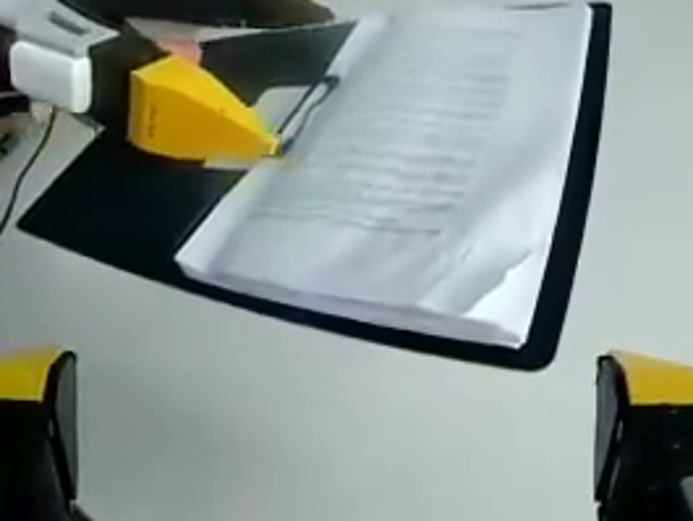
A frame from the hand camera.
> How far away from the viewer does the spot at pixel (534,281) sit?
Estimated at 24.8 centimetres.
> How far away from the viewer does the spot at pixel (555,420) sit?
Estimated at 21.1 centimetres.
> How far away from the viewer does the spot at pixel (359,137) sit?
Estimated at 36.4 centimetres.
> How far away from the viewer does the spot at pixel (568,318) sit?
Estimated at 23.8 centimetres.
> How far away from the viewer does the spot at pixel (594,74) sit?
Estimated at 33.4 centimetres.
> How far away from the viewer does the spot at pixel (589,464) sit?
Estimated at 19.3 centimetres.
